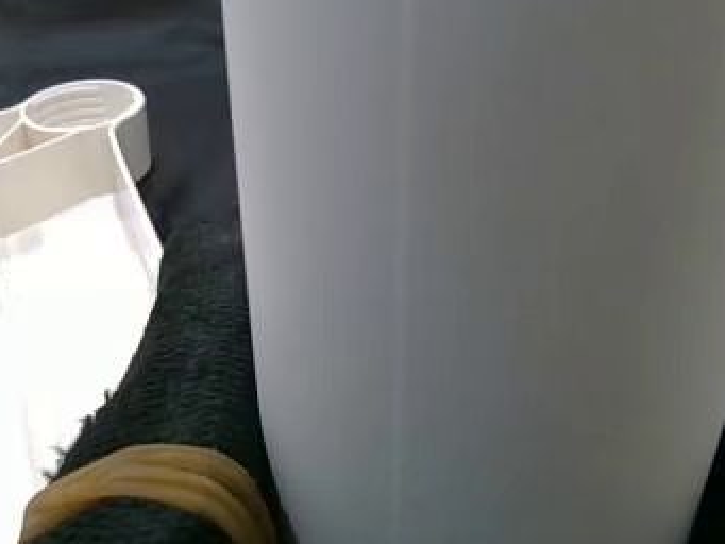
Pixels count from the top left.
At what distance from the camera does the spot at (73, 211) appear, in centimeters? Leave out the unit.
Answer:
35
Estimate how far from the lens the spot at (330, 309) is. Measure in centimeters. Leave out the unit.
Answer:
6
camera to the spot at (598, 185) distance pls
Measure in centimeters. Leave out the unit.
Answer:
5
Quick one: depth of the spot at (332, 111), in centimeters? Leave out the unit.
Answer:
6
Tell me how far into the scene the spot at (466, 502) sits, measured from the camera. Measure in centimeters. Leave out the unit.
Answer:
6
depth of the spot at (543, 145)
Measure in centimeters. Leave out the unit.
Answer:
5
i need the depth for the spot at (245, 200)
Measure in centimeters. Leave out the unit.
Answer:
6
